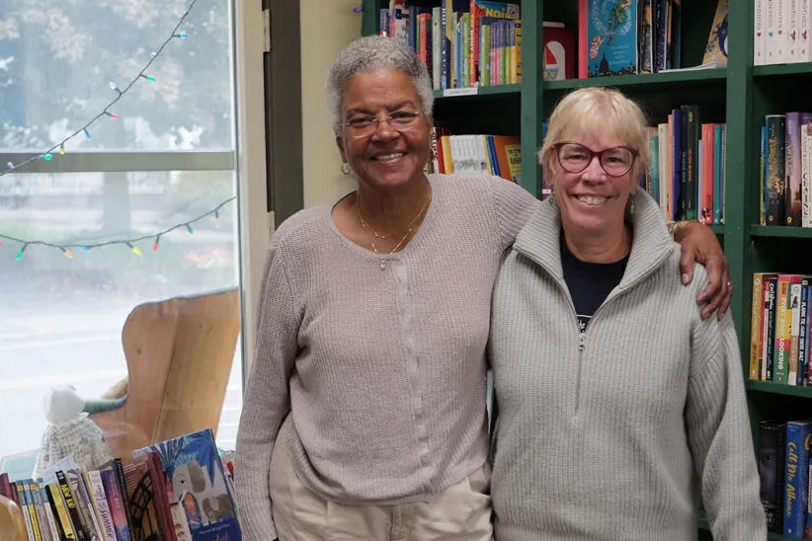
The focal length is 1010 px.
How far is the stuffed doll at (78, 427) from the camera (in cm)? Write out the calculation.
Endpoints: (58, 386), (43, 478)
Real size ≈ 24.8 cm
Size in the image = √((58 - 43)² + (478 - 386)²) = 93 px
Distance = focal length × real size / size in the image = 1010 × 24.8 / 93 = 269.3 cm
